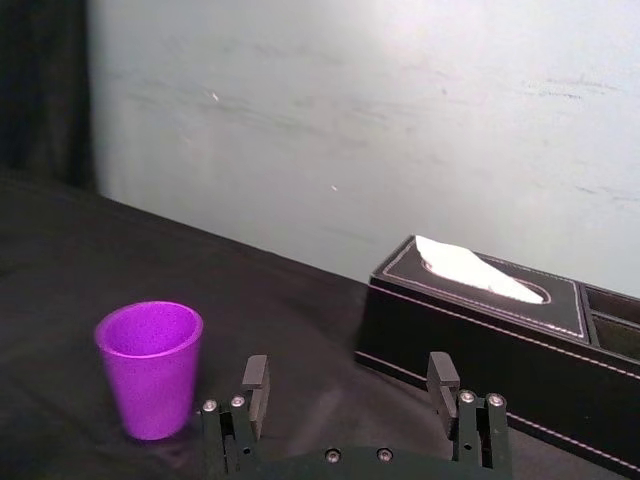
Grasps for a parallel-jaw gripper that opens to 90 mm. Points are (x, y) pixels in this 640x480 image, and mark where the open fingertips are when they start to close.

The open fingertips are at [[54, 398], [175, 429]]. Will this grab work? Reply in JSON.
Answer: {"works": false, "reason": "slips"}

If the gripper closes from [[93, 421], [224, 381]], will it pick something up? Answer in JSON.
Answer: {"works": false, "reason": "slips"}

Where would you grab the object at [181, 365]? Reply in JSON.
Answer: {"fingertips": [[84, 372], [217, 350]]}

